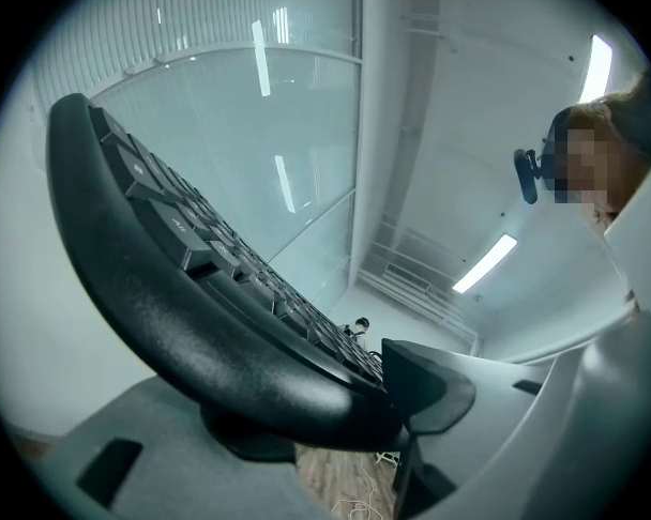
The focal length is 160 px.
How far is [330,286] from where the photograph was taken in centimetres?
229.4

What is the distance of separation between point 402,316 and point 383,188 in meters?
2.425

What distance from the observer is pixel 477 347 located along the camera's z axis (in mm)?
2049

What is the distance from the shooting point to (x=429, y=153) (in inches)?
61.73

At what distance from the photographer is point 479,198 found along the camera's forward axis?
1.493m

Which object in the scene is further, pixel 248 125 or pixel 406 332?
pixel 406 332

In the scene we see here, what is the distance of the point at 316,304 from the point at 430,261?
2.195 metres

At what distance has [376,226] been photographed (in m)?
2.757

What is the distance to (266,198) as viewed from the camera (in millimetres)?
802

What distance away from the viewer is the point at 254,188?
2.351ft

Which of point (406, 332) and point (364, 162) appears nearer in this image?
point (364, 162)

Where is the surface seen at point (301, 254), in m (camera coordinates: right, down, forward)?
(-0.198, -0.049, 1.323)

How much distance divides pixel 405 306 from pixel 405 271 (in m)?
0.917

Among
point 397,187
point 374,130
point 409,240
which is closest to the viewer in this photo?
point 374,130

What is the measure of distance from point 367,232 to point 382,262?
1061 mm

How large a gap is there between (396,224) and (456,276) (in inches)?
59.02

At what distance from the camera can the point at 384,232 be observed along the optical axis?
9.591 feet

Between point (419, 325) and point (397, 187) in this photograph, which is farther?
point (419, 325)

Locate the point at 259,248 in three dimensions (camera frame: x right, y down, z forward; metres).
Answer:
(-0.392, -0.068, 0.932)

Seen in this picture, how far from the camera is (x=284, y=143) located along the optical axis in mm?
708

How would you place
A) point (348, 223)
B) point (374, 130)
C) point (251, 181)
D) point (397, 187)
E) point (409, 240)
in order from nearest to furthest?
point (251, 181), point (374, 130), point (348, 223), point (397, 187), point (409, 240)

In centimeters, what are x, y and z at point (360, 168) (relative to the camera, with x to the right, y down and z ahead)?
(31.4, -85.1, 136.9)

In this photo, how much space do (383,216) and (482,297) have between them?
2211mm
